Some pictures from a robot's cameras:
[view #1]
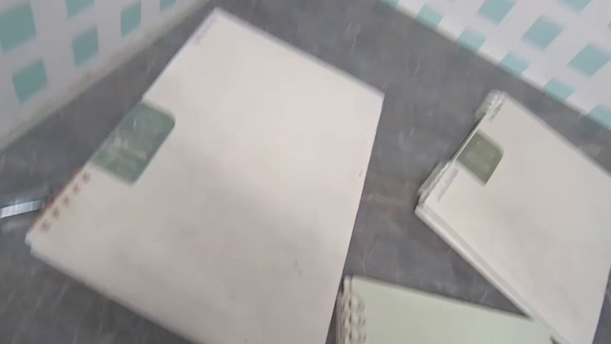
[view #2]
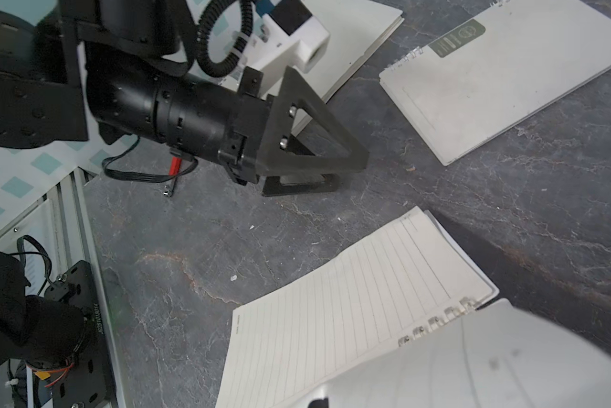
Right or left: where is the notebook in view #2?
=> Right.
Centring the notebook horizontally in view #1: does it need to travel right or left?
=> Right.
